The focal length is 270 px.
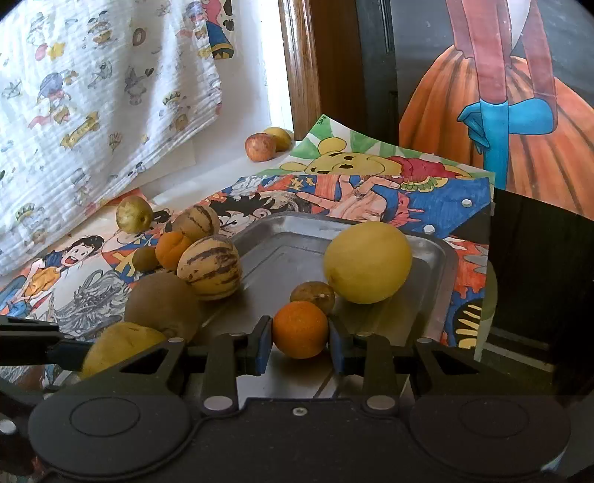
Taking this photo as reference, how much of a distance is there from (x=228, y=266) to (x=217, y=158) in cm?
41.7

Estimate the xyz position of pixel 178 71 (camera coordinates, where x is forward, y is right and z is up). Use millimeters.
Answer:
(364, -208, 315)

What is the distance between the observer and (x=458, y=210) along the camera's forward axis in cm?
23.4

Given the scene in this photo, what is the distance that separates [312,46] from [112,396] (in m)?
0.62

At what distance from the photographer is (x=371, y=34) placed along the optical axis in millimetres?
530

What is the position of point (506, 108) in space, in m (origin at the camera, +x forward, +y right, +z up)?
(0.437, 0.474, 0.338)

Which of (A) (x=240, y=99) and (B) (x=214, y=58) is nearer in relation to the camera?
(B) (x=214, y=58)

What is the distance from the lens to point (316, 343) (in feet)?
0.41

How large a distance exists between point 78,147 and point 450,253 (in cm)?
47.6

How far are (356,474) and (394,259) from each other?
13.8 cm

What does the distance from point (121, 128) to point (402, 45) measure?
641mm

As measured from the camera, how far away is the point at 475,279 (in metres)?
0.18

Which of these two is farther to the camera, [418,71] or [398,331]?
[418,71]

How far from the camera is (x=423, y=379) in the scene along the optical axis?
0.07 m

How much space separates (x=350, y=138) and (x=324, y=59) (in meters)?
0.19

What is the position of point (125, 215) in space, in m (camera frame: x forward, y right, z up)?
(0.301, -0.221, 0.052)

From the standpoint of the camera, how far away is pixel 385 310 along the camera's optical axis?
18.0 centimetres

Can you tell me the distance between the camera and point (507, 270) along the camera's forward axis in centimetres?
63.3

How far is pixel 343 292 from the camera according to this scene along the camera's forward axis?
0.17 meters

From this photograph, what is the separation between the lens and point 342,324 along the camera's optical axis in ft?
0.40

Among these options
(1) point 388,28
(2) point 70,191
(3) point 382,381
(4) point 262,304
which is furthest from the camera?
(1) point 388,28

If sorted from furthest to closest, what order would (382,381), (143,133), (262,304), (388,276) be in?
(143,133), (262,304), (388,276), (382,381)

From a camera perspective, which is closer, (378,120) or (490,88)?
(490,88)
